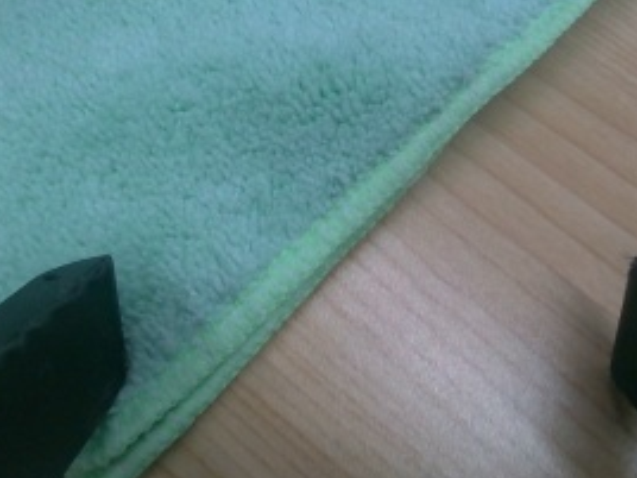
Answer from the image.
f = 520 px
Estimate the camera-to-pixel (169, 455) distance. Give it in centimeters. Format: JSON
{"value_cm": 9.2}
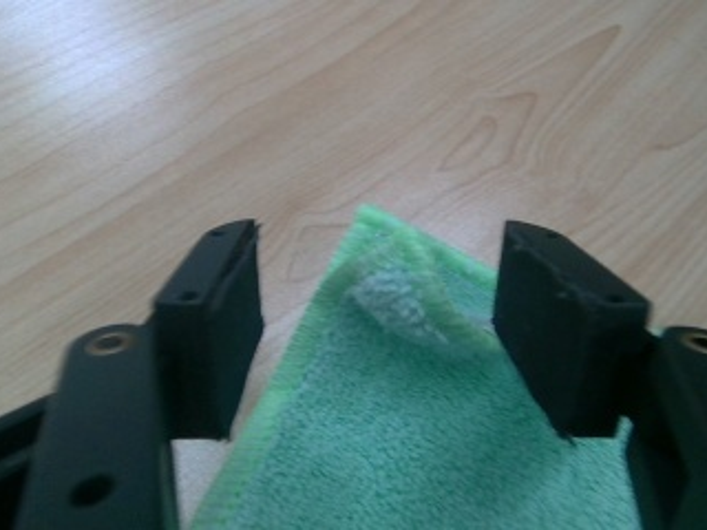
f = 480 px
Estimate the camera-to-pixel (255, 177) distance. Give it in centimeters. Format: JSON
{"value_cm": 16.2}
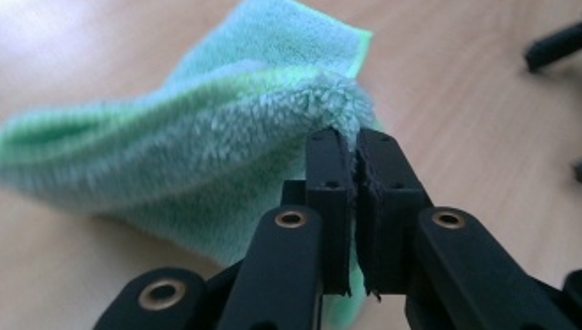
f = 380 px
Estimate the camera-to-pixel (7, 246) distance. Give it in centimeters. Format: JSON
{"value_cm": 18.1}
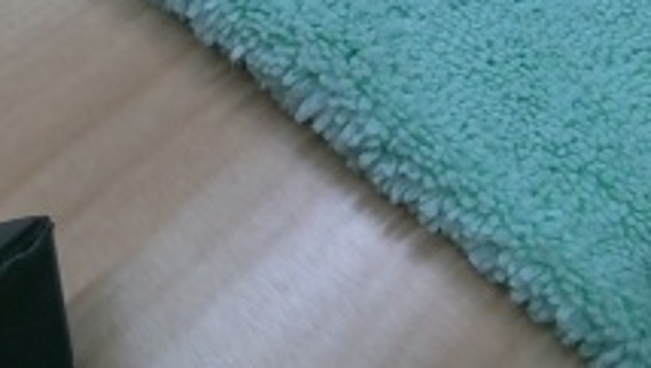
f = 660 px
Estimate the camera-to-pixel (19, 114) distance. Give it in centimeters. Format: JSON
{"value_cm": 11.6}
